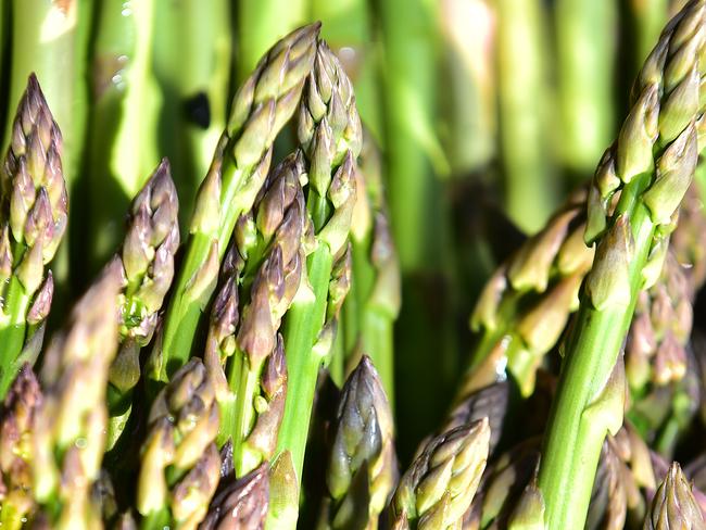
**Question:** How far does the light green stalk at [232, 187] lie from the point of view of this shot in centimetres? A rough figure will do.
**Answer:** It's 30cm away.

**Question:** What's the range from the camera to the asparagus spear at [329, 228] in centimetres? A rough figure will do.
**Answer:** About 30cm.

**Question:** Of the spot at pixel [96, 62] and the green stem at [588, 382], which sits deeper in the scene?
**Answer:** The spot at pixel [96, 62].

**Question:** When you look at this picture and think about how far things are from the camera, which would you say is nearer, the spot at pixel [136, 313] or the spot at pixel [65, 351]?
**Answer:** Pretty sure it's the spot at pixel [65, 351].

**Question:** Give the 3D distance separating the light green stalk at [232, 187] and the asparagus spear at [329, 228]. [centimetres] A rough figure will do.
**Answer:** 2cm or so.

